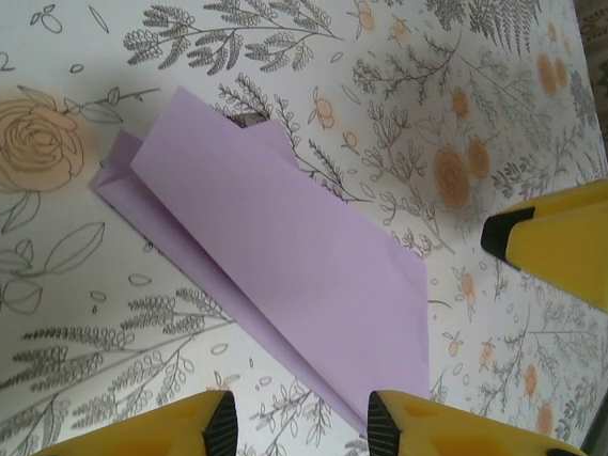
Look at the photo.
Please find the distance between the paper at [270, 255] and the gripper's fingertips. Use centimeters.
7.2 centimeters, roughly.
